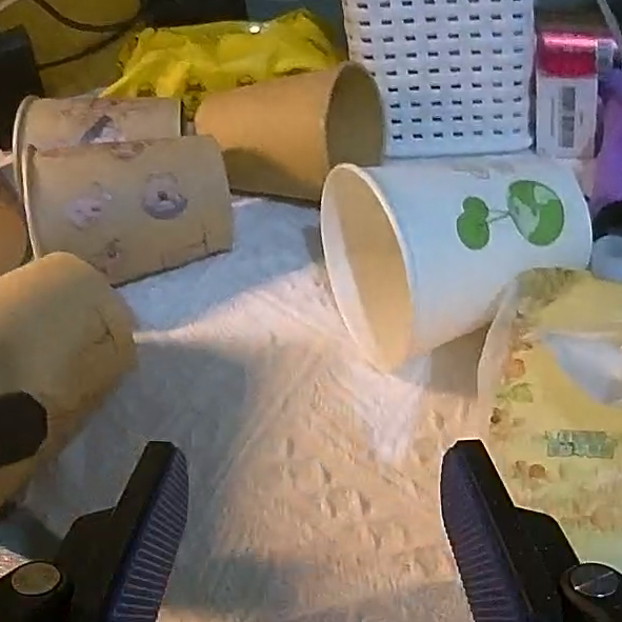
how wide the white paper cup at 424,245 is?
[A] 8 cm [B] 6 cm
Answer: B
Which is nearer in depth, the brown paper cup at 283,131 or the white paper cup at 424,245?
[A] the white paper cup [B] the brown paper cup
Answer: A
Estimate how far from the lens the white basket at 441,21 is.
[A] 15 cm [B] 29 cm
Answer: B
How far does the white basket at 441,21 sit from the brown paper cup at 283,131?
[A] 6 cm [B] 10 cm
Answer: B
